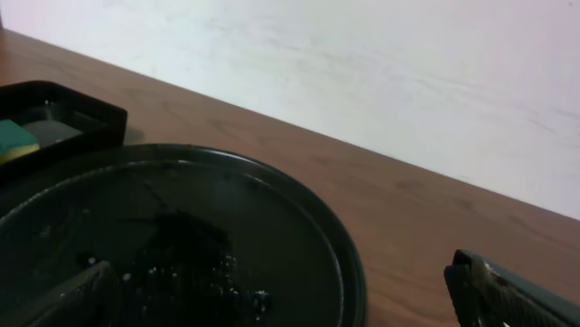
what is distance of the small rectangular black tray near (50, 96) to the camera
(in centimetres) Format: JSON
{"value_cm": 48.3}
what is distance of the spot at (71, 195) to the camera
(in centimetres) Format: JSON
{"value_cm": 34.9}
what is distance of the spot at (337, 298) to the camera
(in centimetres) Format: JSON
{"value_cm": 30.7}
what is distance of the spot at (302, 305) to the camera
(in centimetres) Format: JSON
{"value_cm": 29.3}
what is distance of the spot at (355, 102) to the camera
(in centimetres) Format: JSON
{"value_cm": 57.4}
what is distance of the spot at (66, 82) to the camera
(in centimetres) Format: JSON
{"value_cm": 60.8}
